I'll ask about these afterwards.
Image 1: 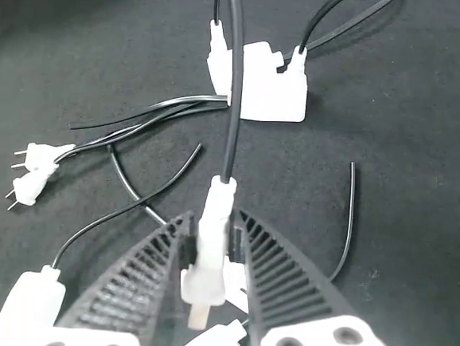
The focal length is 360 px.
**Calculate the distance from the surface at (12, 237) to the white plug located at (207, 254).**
The segment joining the surface at (12, 237) and the white plug located at (207, 254) has a length of 0.212 meters.

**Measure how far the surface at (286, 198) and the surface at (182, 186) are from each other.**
The surface at (286, 198) and the surface at (182, 186) are 0.074 meters apart.

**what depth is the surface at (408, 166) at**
The depth at the surface at (408, 166) is 0.224 meters.

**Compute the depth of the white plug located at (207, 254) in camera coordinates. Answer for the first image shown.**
In camera coordinates, the white plug located at (207, 254) has a depth of 0.128 meters.

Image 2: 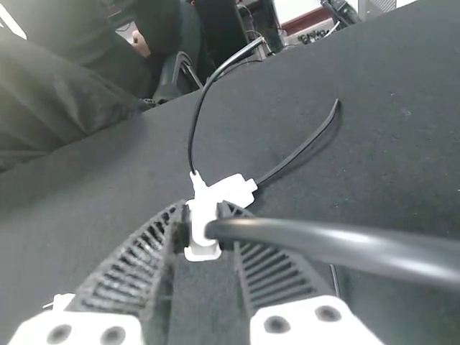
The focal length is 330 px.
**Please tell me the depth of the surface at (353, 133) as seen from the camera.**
The distance from the camera to the surface at (353, 133) is 0.299 meters.

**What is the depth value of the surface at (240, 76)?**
The surface at (240, 76) lies at roughly 0.425 meters from the camera.

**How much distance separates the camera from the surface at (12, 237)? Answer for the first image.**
The image puts the surface at (12, 237) at a depth of 0.272 meters.

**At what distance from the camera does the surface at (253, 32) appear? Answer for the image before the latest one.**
Along the camera's viewing axis, the surface at (253, 32) is 0.302 meters out.

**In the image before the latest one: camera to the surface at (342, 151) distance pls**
Seen from the camera, the surface at (342, 151) lies at a depth of 0.239 meters.

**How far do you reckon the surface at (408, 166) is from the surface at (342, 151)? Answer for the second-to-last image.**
The real-world distance between the surface at (408, 166) and the surface at (342, 151) is approximately 0.039 meters.

